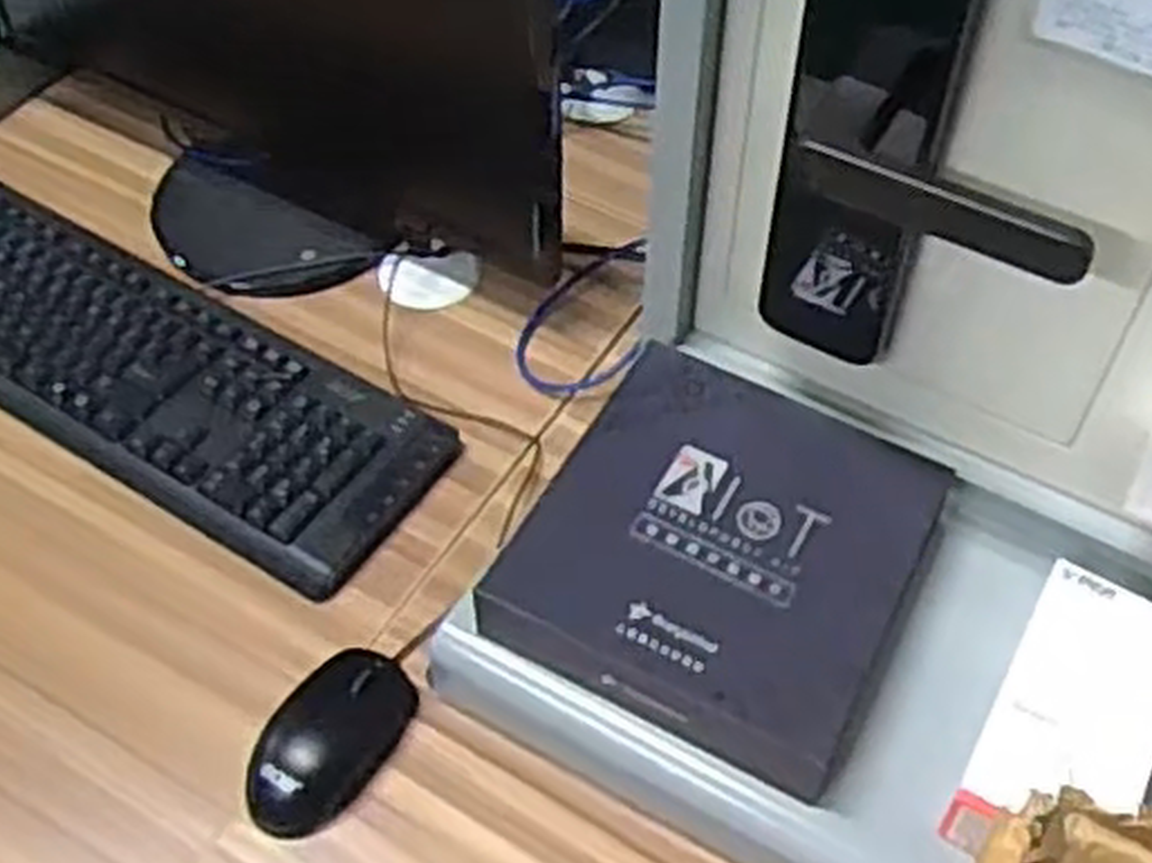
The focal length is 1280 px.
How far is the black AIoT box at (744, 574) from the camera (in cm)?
70.8
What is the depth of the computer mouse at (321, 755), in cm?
70.9
